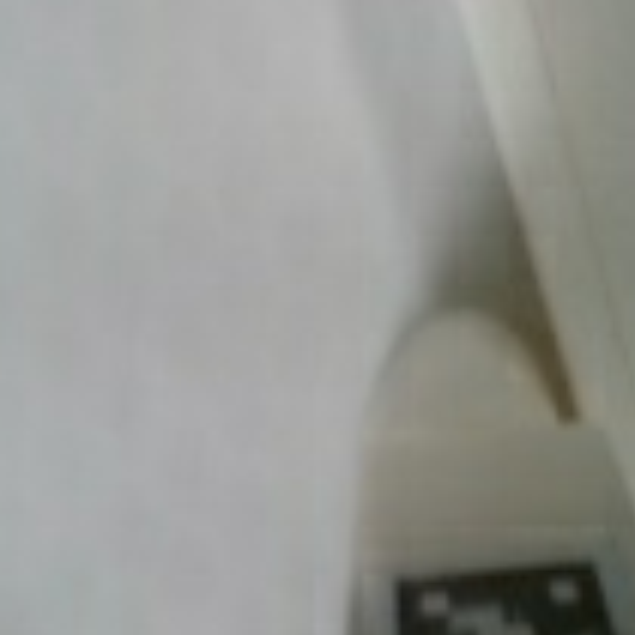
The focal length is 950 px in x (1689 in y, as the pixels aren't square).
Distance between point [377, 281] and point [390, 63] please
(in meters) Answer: 0.018 m
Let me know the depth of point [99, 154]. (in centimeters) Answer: 14.4 cm
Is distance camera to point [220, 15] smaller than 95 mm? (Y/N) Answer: N
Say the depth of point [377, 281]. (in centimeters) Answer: 14.4 cm
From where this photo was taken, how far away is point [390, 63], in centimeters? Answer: 14.0 cm
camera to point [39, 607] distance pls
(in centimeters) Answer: 15.3 cm
